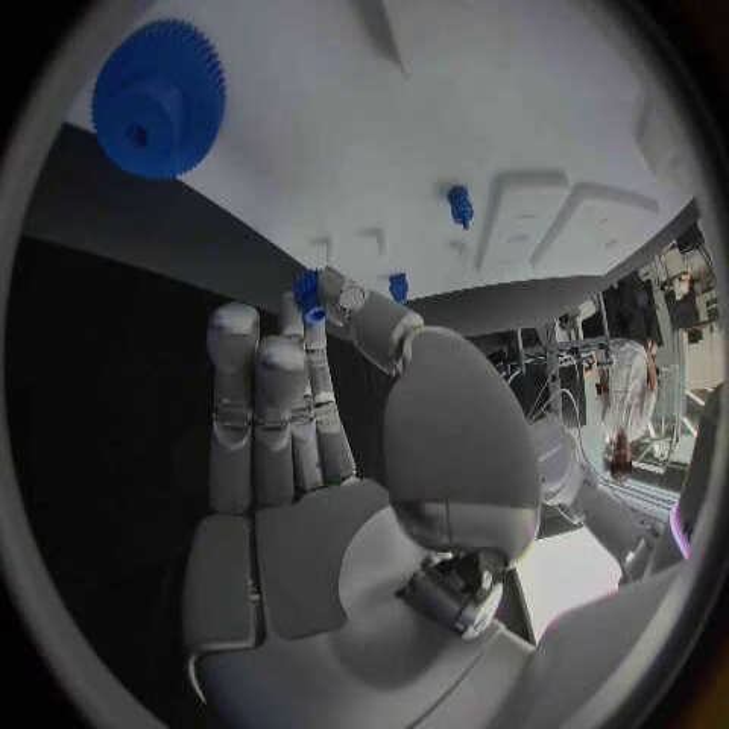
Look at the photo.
1. Give the depth of point <353, 237> relative to the camera.
1: 0.09 m
2: 0.15 m
2
2. Depth-wise, point <324, 254> or point <456, 278>: which comes first?
1: point <324, 254>
2: point <456, 278>
1
3. Is point <426, 230> out past 0.2 m from the camera?
1: No
2: Yes
1
4. What's farther from the viewpoint: point <413, 269> or point <489, 342>?
1: point <413, 269>
2: point <489, 342>
2
5. what depth is point <508, 280> at
1: 0.12 m
2: 0.22 m
2
